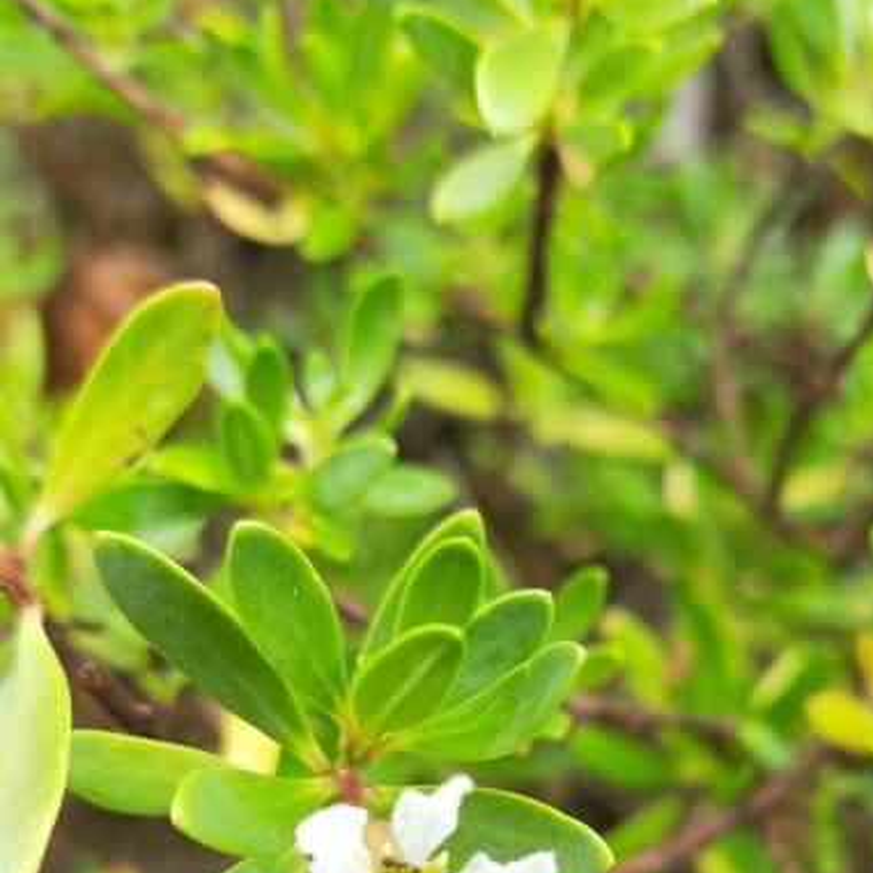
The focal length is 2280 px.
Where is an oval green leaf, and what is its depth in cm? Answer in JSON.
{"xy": [132, 393], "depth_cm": 23.0}
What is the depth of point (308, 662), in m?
0.22
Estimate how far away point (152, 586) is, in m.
0.21
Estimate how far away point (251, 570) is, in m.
0.22
